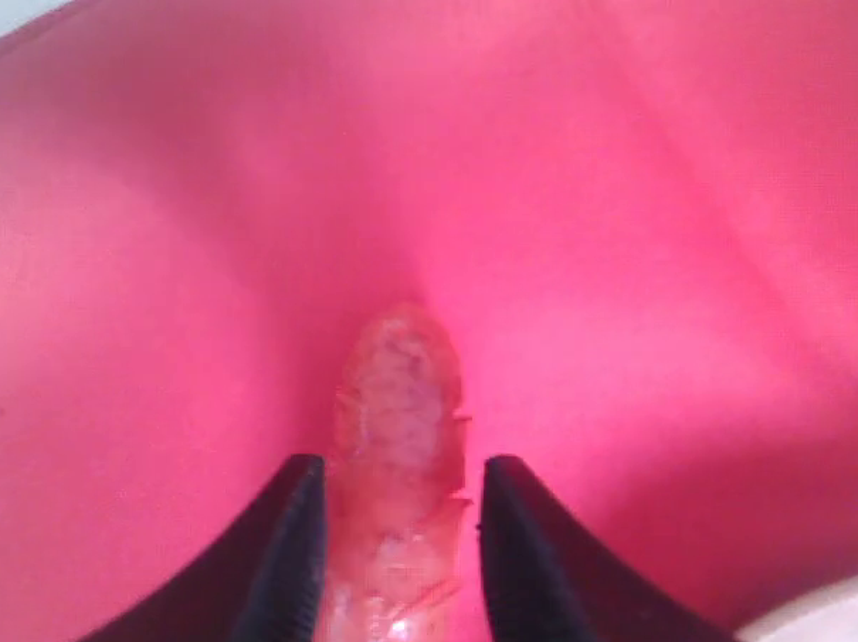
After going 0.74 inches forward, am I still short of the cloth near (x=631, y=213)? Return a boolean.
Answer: true
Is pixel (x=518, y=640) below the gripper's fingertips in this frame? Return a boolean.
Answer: true
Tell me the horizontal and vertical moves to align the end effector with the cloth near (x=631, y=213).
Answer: 1.9 inches right / 1.6 inches up
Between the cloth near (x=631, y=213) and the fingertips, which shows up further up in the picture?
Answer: the cloth near (x=631, y=213)
